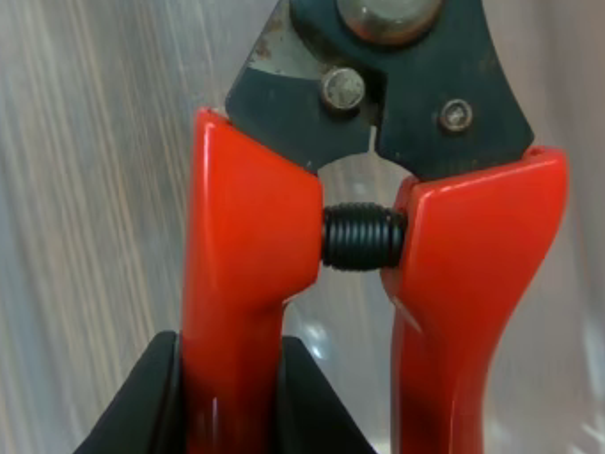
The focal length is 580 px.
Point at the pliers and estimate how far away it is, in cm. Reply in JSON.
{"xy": [371, 61], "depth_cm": 7.5}
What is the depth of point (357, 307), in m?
0.172
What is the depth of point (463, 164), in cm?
7.7
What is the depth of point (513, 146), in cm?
7.6
